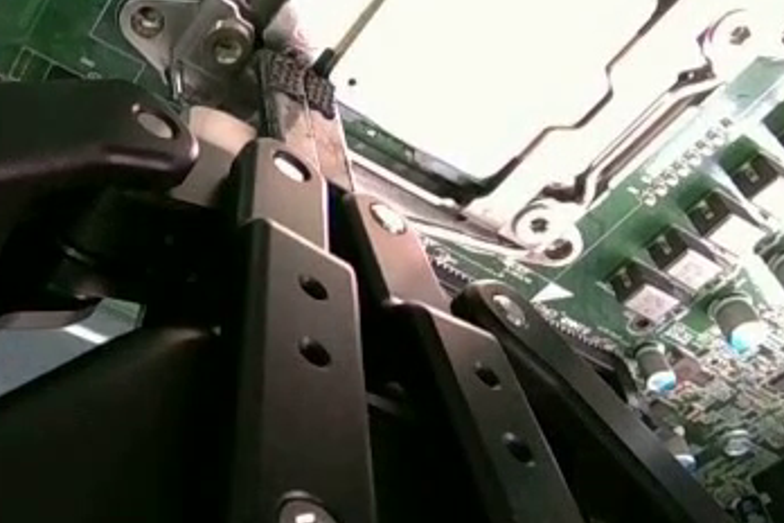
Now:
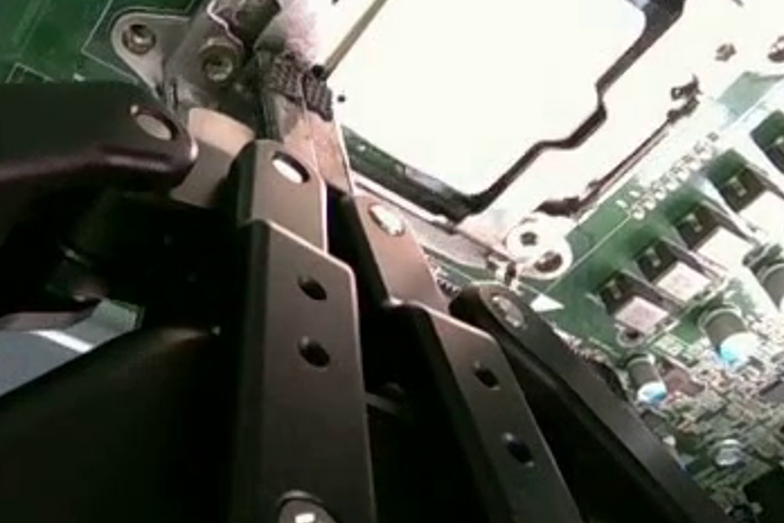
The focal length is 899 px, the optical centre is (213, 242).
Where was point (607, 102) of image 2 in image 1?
[614, 84]
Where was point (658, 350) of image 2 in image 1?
[668, 339]
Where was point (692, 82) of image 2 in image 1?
[706, 65]
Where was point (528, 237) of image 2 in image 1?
[538, 224]
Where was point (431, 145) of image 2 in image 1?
[441, 129]
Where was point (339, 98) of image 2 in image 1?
[348, 83]
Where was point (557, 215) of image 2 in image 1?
[567, 201]
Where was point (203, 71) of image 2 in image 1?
[213, 53]
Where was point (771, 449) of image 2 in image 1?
[780, 439]
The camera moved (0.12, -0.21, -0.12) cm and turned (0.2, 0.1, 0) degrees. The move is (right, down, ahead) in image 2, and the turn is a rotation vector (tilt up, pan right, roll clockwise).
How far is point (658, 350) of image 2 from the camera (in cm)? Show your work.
In image 1: (668, 339)
Lens distortion: small
Without the rotation = (668, 339) rotated by (-0.2, -0.1, 0) degrees = (666, 342)
Disparity in x = 666 − 658 = 8 px, too small to triangulate
Depth by eye ≈ 19.8 cm
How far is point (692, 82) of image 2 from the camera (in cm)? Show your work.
In image 1: (706, 65)
Lens distortion: small
Without the rotation = (706, 65) rotated by (-0.2, -0.1, 0) degrees = (704, 68)
Disparity in y = 68 − 82 = -14 px
Pixels from centre = 68 − 242 = -174 px
Depth = (focal length × move down − pixels from centre × move ahead) ÷ disparity = (899 × (-0.21) − (-174) × (-0.12)) ÷ (-14) = (-188.79 − 20.88) ÷ (-14) = -209.67 ÷ (-14) = 15.0 cm
